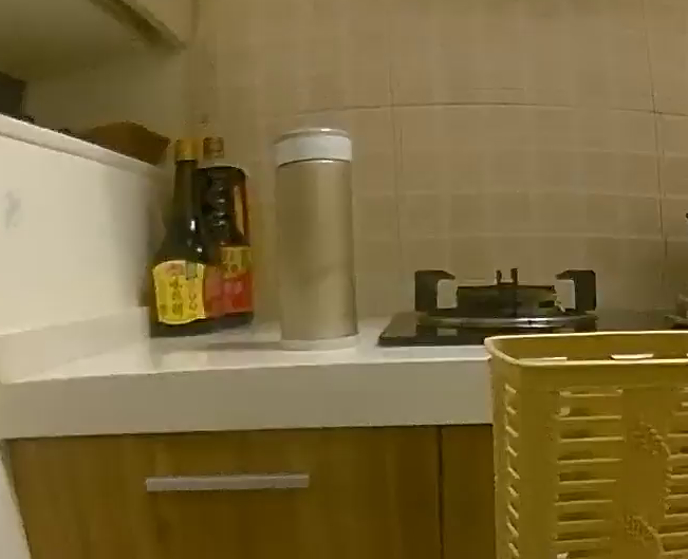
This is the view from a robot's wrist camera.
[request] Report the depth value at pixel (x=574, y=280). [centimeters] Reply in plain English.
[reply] Roughly 78.5 cm.
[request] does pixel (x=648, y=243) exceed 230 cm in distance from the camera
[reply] No
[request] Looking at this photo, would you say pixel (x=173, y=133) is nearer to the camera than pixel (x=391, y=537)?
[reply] No
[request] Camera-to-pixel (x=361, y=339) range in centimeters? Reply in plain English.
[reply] 63.8 cm, roughly.
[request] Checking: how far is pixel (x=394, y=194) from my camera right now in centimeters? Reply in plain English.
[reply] Depth: 107.7 cm.
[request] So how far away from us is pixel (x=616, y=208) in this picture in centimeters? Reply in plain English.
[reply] Roughly 103.4 cm.
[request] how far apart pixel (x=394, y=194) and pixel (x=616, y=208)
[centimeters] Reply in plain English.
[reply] It's about 37.2 cm.
